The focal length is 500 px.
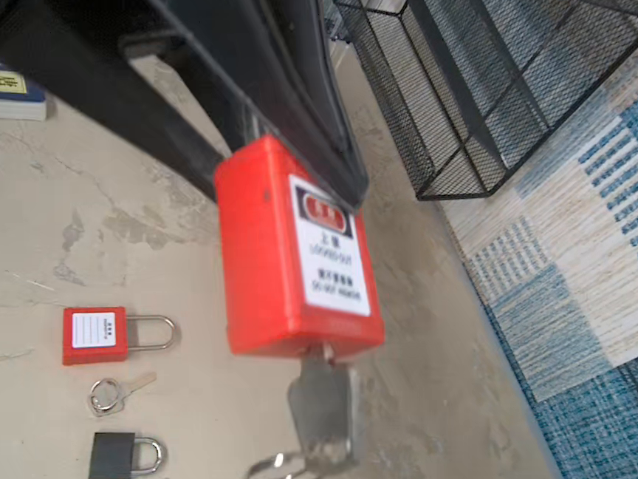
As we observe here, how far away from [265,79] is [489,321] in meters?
0.620

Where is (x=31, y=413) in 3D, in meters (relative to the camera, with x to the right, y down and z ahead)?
(-0.210, 0.121, 0.376)

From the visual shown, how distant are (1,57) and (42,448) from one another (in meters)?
0.333

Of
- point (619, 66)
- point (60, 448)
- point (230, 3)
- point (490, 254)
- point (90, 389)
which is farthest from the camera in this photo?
point (490, 254)

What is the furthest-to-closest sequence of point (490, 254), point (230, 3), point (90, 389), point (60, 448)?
point (490, 254) > point (90, 389) > point (60, 448) > point (230, 3)

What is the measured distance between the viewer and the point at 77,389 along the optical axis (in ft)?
1.299

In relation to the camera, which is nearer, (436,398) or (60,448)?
(60,448)

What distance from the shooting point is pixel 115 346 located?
15.99 inches

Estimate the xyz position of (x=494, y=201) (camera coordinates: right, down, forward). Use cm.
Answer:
(23.6, -4.7, 65.9)

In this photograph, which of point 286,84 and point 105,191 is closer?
point 286,84

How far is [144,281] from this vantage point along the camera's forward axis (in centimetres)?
46.6

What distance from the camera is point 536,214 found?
23.93 inches

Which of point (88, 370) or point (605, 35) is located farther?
point (605, 35)

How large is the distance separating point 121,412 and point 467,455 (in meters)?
0.344

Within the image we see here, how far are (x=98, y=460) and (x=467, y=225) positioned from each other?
524 millimetres

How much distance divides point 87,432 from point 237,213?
0.338 metres

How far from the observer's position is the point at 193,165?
0.426 feet

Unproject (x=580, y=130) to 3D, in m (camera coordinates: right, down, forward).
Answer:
(0.300, -0.116, 0.560)

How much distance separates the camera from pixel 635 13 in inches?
16.73

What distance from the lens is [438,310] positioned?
606mm

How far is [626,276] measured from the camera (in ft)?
1.704

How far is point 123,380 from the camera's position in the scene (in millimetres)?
414

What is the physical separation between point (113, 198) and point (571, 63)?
0.498 m
